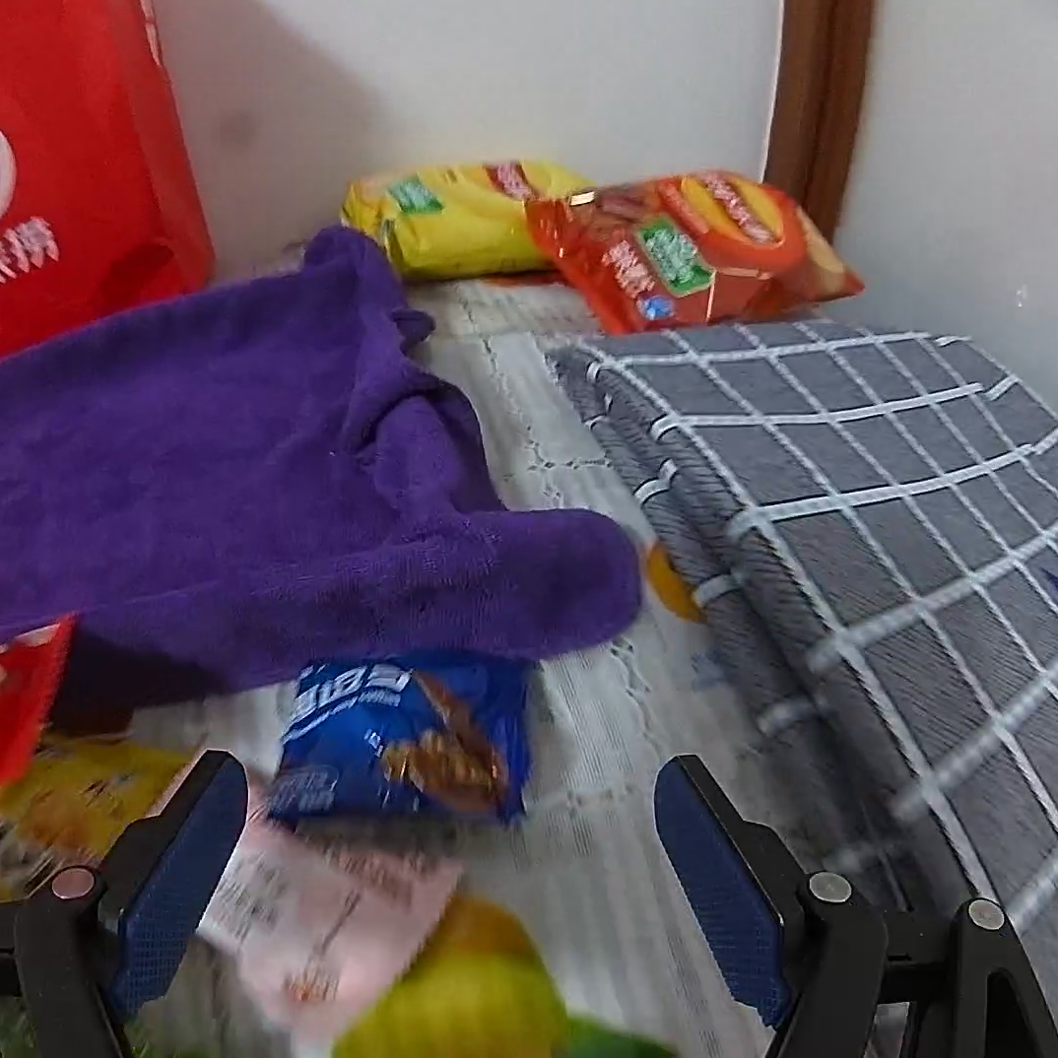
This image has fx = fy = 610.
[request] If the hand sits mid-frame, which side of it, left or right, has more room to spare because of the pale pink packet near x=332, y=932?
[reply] right
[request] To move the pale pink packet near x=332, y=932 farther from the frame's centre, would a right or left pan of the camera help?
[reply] right
